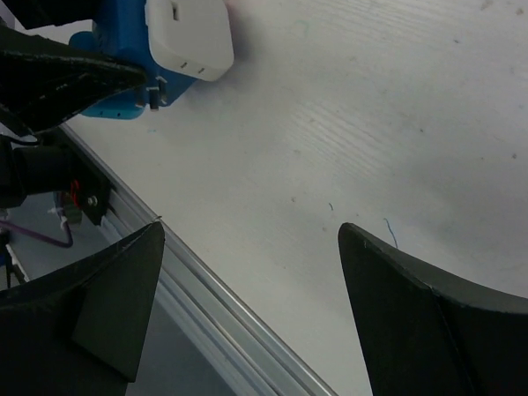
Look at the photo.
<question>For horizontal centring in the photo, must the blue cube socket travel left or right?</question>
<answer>right</answer>
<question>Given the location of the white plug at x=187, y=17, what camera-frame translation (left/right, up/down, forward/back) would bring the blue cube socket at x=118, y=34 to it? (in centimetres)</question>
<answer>right: 3.9; up: 1.5; forward: 1.0</answer>
